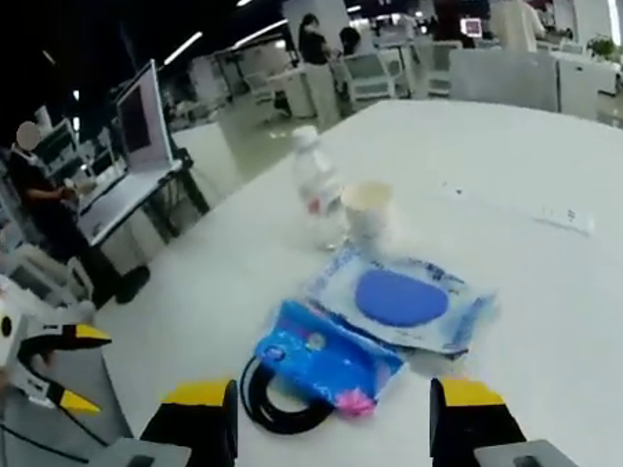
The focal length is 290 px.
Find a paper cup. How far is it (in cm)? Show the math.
Pixel: (363, 199)
Edge pixels: (366, 183), (366, 245)
Size in the image = 245 − 183 = 62 px
True size ≈ 8.4 cm
Depth = focal length × true size / size in the image = 290 × 8.4 / 62 = 39.3 cm
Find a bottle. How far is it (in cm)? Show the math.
Pixel: (315, 174)
Edge pixels: (298, 192), (339, 182)
Size in the image = √((339 − 298)² + (192 − 182)²) = 42 px
True size ≈ 5.6 cm
Depth = focal length × true size / size in the image = 290 × 5.6 / 42 = 38.7 cm
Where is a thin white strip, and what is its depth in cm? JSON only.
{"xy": [198, 33], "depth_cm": 371.0}
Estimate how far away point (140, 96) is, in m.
0.50
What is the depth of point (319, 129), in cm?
363.4
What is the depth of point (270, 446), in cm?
23.2
